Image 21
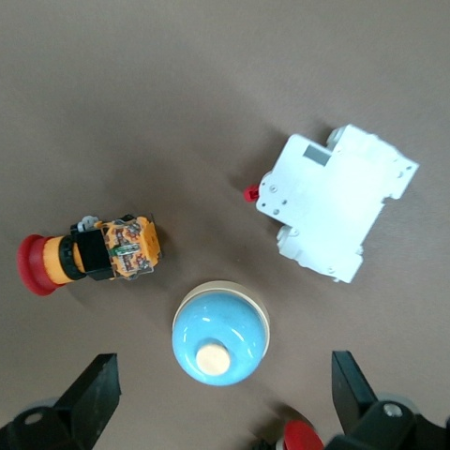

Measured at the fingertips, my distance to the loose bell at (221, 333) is 46 mm.
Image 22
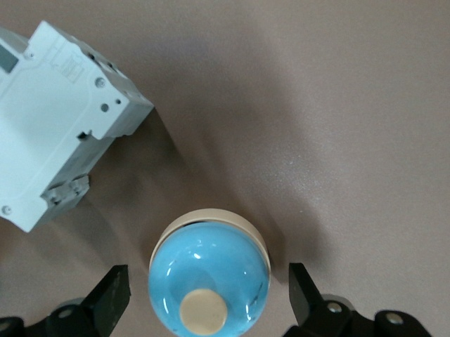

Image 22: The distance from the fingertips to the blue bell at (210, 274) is 51 mm.
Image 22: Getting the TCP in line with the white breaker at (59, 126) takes 55 mm to the left and 83 mm up.
